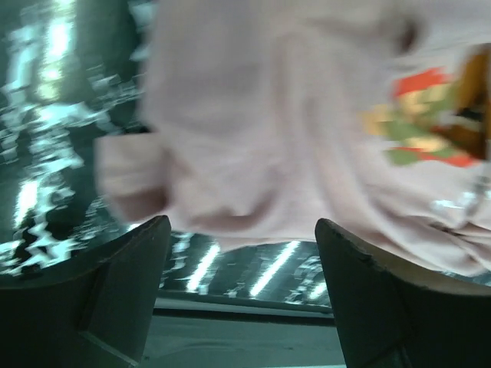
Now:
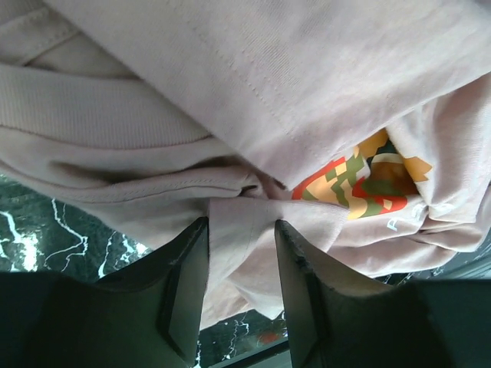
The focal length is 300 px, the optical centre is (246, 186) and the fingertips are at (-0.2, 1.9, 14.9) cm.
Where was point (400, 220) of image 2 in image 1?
[448, 208]
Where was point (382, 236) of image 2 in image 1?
[423, 212]
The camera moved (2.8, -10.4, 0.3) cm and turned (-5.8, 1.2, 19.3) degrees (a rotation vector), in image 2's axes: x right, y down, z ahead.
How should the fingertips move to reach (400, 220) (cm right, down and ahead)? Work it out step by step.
Same point in image 1: (448, 208)
Lens distortion: small
With the camera's turn undone = (448, 208) rotated by (5.8, -1.2, -19.3) degrees = (432, 111)
Shift in y = 111 - 220 = -109 px
Pixels from centre = 111 - 186 = -75 px
Depth = (focal length × move down - pixels from centre × move ahead) / shift = (300 × (-10.4) - (-75) × 0.3) / (-109) = (-3120 - (-22.5)) / (-109) = -3097.5 / (-109) = 28.4 cm
Right of the camera = (x - centre x) × depth / focal length = (400 - 246) × 28.4 / 300 = 14.6 cm
Down from the camera = (y - centre y) × depth / focal length = (220 - 186) × 28.4 / 300 = 3.2 cm
Offset = (right, down, depth) - fingertips = (14.6, 3.2, 28.4) - (-0.2, 1.9, 14.9) = (14.8, 1.3, 13.5) cm
Between the fingers? no
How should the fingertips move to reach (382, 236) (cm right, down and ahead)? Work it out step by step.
Same point in image 1: (423, 212)
Lens distortion: small
With the camera's turn undone = (423, 212) rotated by (5.8, -1.2, -19.3) degrees = (409, 123)
Shift in y = 123 - 236 = -113 px
Pixels from centre = 123 - 186 = -63 px
Depth = (focal length × move down - pixels from centre × move ahead) / shift = (300 × (-10.4) - (-63) × 0.3) / (-113) = (-3120 - (-18.9)) / (-113) = -3101.1 / (-113) = 27.4 cm
Right of the camera = (x - centre x) × depth / focal length = (382 - 246) × 27.4 / 300 = 12.4 cm
Down from the camera = (y - centre y) × depth / focal length = (236 - 186) × 27.4 / 300 = 4.6 cm
Offset = (right, down, depth) - fingertips = (12.4, 4.6, 27.4) - (-0.2, 1.9, 14.9) = (12.6, 2.7, 12.5) cm
Between the fingers? no
